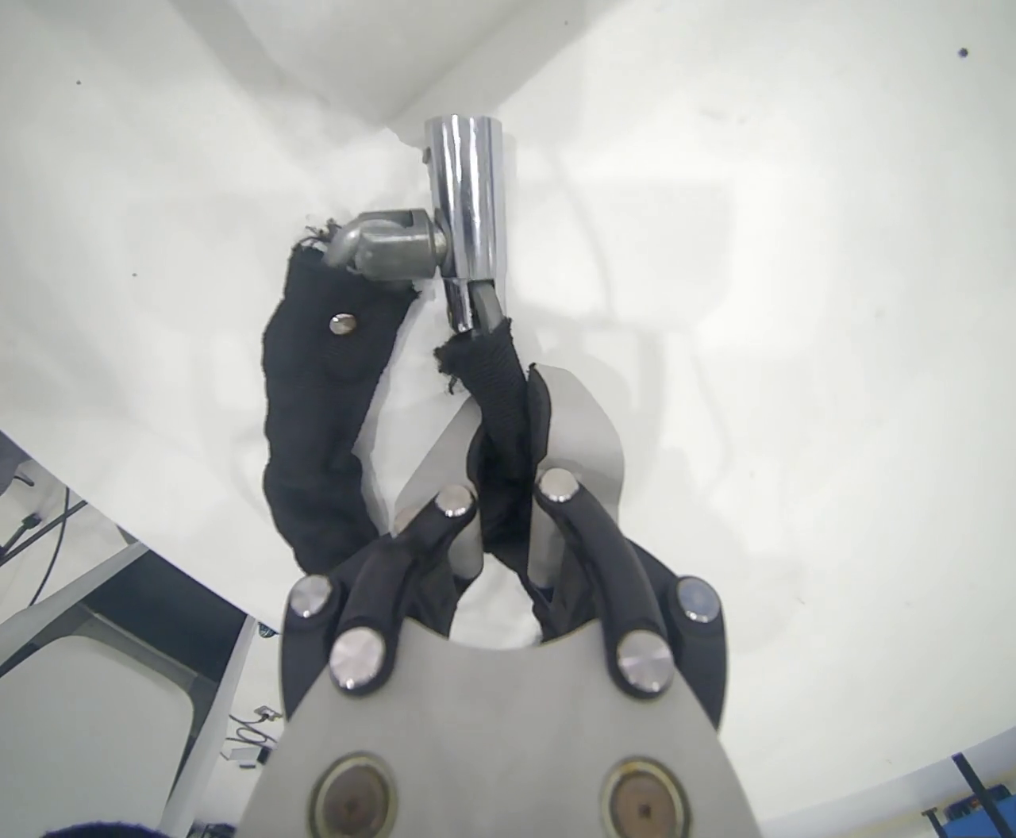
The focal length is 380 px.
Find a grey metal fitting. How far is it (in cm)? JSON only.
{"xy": [392, 242], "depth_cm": 8.8}
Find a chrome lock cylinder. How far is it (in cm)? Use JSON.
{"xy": [467, 198], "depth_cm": 8.6}
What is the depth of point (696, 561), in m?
0.17
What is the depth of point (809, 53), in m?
0.09
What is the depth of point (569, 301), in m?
0.12
